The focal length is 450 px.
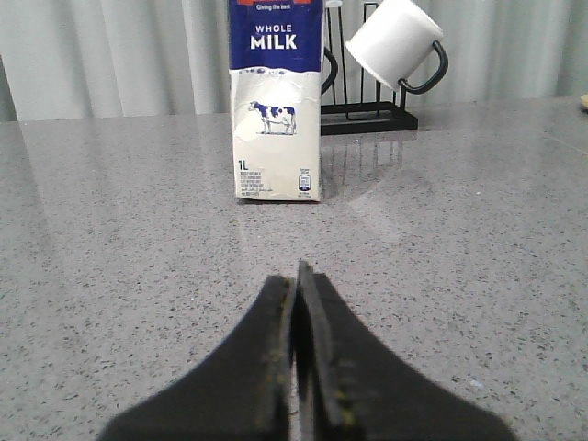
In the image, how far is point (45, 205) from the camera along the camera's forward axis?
1.357 feet

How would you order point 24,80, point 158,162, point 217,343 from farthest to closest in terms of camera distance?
point 24,80, point 158,162, point 217,343

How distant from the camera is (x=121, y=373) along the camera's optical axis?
8.48 inches

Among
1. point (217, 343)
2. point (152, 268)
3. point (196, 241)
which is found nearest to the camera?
point (217, 343)

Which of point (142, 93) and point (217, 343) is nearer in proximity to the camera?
point (217, 343)

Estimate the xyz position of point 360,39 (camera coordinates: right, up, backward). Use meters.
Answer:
(0.081, 0.197, -0.556)

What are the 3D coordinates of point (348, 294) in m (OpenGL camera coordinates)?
(0.032, -0.056, -0.266)

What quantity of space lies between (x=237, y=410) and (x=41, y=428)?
0.17 m

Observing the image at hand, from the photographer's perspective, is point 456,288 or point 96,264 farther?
point 96,264

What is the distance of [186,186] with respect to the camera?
446mm

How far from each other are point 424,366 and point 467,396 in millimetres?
22

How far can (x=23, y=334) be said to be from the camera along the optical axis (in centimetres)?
24.5

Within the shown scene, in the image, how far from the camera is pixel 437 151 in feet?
1.68

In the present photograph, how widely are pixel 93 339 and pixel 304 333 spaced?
0.598 feet

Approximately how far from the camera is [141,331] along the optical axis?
243 millimetres

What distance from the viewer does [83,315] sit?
25.9cm

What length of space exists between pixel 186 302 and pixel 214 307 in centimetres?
1.8

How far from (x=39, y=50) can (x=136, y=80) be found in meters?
0.15

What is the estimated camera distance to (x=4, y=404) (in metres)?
0.20

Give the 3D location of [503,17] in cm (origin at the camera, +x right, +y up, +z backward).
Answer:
(34.0, 29.6, -73.9)

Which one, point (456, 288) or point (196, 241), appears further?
point (196, 241)

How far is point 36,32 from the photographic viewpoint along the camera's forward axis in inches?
27.43

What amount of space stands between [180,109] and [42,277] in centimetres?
52.1
